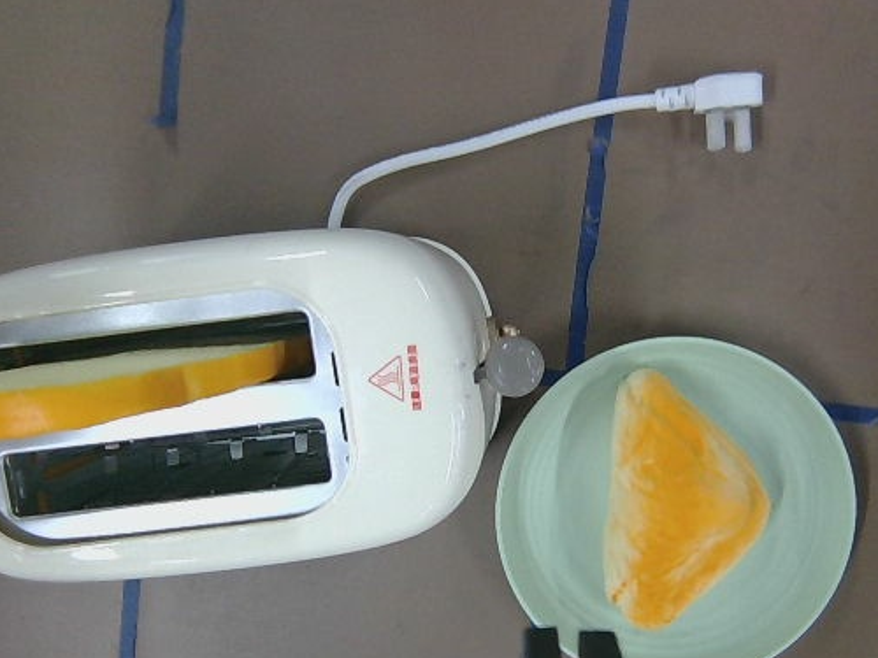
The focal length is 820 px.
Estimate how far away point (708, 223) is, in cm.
45.0
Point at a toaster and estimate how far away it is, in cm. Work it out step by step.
Position in the image: (348, 455)
Opposite edges: (206, 241), (242, 565)
Span in the image = √((242 − 206)² + (565 − 241)²) = 326 px
Physical span ≈ 12.6 cm
Depth = focal length × physical span ÷ span in the image = 820 × 12.6 ÷ 326 = 31.7 cm
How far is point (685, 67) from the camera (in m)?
0.440
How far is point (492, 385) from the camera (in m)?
0.326
